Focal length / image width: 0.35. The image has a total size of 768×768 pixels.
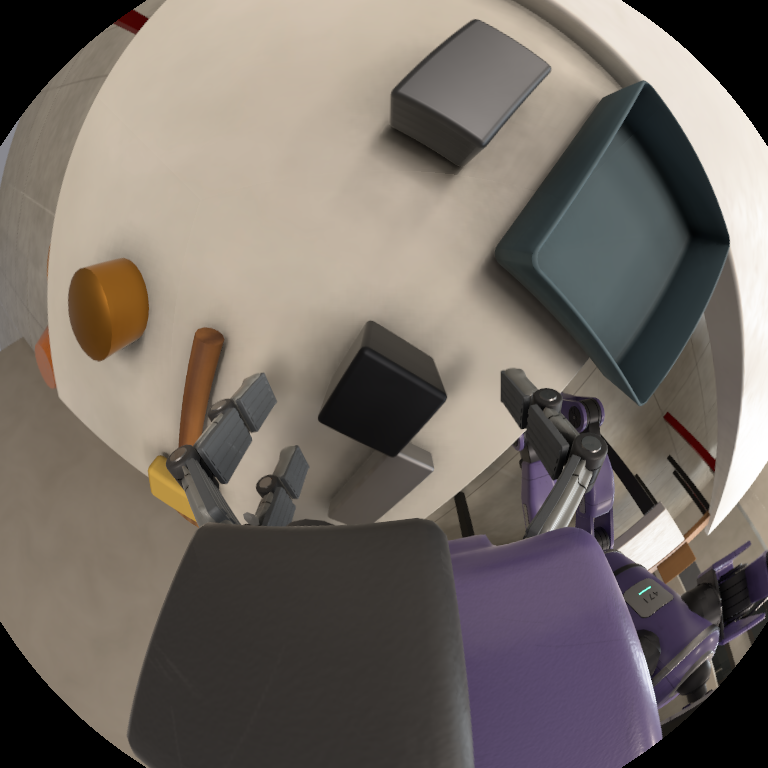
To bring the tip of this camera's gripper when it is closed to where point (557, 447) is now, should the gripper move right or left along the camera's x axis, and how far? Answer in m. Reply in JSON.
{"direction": "right", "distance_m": 0.062}

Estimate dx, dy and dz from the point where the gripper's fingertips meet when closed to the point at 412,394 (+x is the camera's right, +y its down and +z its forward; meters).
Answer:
(0.013, -0.007, 0.001)

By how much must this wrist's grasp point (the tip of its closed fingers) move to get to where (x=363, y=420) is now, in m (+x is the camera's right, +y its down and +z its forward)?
(-0.016, 0.009, 0.010)

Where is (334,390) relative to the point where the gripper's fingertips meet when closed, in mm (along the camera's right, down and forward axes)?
(-32, -9, 2)

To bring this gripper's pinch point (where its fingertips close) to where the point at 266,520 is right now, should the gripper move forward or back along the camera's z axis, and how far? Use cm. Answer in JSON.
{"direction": "back", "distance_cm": 3.8}

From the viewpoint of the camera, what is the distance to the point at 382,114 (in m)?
0.12

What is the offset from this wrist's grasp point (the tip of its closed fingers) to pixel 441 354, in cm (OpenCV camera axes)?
(4.1, -3.6, 5.3)

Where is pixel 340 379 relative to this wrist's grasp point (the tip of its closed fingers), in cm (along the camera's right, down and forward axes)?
(-2.9, -1.5, 0.0)

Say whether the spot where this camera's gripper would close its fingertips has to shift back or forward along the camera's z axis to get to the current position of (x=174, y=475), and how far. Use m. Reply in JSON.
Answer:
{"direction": "back", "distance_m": 0.075}

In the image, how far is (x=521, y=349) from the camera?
203mm

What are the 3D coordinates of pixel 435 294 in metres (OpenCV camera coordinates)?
(0.037, -0.064, 0.184)

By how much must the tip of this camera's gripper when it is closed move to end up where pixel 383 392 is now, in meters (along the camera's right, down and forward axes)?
(-0.004, -0.008, 0.000)

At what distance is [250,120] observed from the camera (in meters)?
0.12

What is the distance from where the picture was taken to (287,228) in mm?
161

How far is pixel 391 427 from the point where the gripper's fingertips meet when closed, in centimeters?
1.9

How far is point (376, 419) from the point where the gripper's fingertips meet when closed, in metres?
0.01

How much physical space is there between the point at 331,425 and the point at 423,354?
8.3cm

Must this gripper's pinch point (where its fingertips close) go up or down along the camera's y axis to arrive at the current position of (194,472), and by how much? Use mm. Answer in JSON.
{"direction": "down", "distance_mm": 17}

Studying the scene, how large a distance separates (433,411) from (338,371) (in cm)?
7.2

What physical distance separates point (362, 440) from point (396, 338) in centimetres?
7.4
